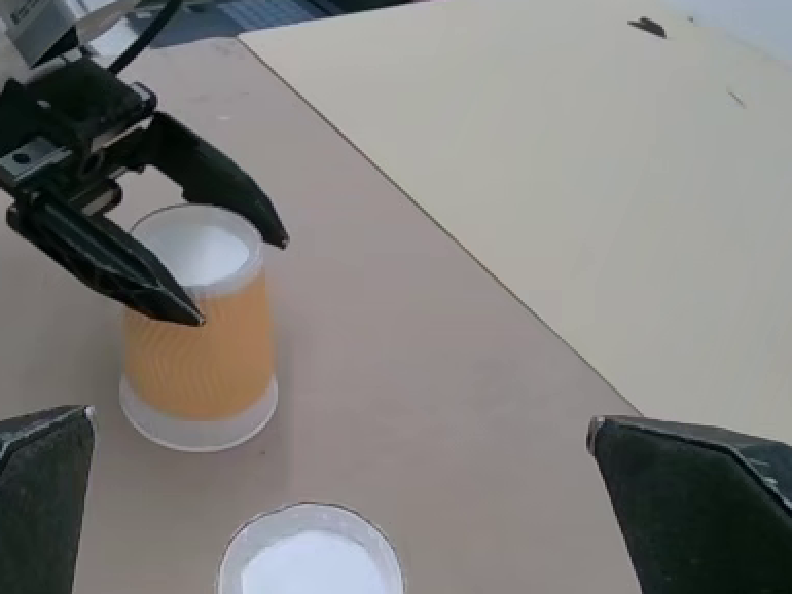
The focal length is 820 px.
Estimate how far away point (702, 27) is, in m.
0.707
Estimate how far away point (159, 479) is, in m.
0.342
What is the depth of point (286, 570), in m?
0.227
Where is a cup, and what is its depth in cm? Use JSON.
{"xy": [200, 393], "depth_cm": 33.2}
